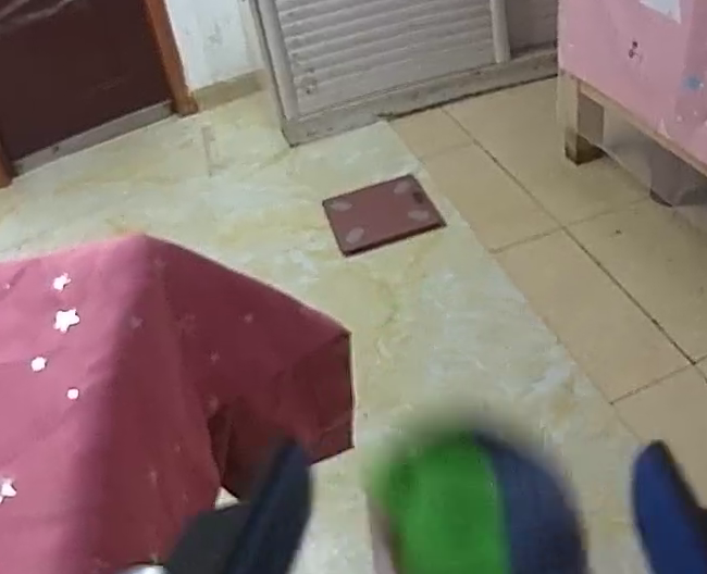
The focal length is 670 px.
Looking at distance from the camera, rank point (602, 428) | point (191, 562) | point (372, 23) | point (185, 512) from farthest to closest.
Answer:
point (372, 23)
point (602, 428)
point (185, 512)
point (191, 562)

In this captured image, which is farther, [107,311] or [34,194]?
[34,194]

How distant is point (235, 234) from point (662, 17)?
1181mm

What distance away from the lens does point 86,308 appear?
307mm

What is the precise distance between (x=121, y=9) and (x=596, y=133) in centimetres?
178.1

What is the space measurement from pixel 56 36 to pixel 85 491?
2.520 meters

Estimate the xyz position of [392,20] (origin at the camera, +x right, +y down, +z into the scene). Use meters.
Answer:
(0.098, -0.818, 1.944)

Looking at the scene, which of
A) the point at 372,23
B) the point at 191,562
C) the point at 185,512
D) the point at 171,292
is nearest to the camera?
the point at 191,562

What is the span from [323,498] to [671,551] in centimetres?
104.2

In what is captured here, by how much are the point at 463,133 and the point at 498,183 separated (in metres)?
0.311

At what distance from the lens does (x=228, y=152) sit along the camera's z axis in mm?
2169

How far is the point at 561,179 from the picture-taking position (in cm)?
165.4

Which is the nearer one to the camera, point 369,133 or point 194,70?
point 369,133

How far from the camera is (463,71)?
2.105 metres

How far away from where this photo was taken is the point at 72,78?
2382 mm

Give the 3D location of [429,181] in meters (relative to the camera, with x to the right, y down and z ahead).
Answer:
(0.200, -0.285, 1.778)

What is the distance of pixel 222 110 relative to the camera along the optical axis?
247.3cm

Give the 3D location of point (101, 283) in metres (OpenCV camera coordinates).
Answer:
(-0.127, -0.002, 0.321)

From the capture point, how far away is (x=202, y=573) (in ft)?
0.274

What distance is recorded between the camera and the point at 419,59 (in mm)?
2045

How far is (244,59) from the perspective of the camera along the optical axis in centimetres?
250.7

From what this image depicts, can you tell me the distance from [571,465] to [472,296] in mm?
470
